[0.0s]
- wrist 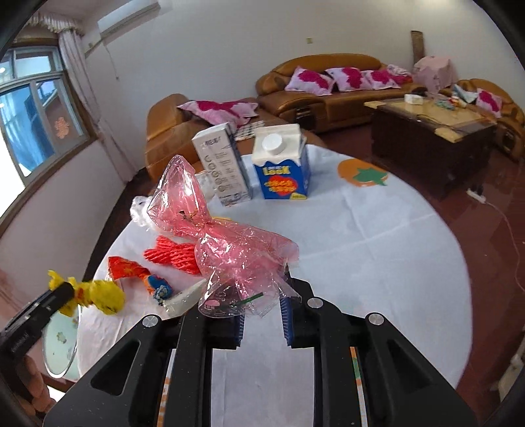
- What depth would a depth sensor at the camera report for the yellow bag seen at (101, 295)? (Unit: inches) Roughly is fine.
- About 5 inches.
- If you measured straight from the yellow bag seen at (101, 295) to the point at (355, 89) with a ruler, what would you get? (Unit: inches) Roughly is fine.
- About 103 inches, straight-line.
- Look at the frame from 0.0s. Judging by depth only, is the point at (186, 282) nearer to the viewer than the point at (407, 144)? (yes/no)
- yes
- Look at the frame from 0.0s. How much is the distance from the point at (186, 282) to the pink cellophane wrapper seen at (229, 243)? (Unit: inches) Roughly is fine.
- About 7 inches apart.
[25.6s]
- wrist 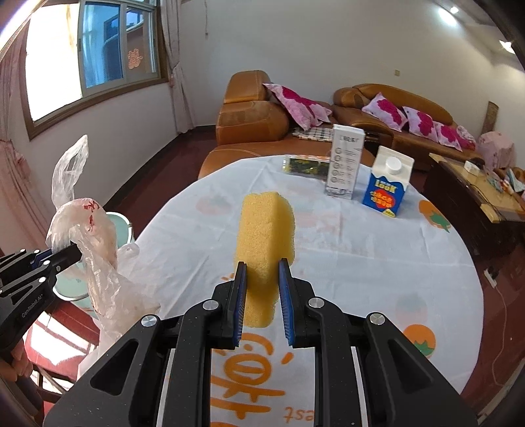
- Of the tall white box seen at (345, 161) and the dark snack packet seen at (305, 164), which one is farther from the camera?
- The dark snack packet is further away.
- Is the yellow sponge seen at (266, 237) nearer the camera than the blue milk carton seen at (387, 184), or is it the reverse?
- The yellow sponge is closer.
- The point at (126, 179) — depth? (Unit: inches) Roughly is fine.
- I'd estimate 60 inches.
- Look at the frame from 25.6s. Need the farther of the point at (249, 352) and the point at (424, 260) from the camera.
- The point at (424, 260) is further away.
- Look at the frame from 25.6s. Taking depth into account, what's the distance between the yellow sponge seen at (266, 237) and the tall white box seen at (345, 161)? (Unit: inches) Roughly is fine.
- 11 inches or so.
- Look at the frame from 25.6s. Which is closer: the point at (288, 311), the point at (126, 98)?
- That would be the point at (288, 311).
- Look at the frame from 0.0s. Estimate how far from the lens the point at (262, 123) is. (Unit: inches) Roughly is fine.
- 56 inches, roughly.
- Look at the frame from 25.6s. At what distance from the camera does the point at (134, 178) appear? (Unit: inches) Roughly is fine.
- Approximately 63 inches.
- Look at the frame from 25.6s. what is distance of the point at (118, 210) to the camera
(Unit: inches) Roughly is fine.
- Estimated at 54 inches.
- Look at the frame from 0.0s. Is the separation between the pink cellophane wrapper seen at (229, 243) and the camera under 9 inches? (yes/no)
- yes
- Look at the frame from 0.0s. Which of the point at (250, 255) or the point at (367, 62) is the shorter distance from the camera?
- Should be the point at (250, 255).
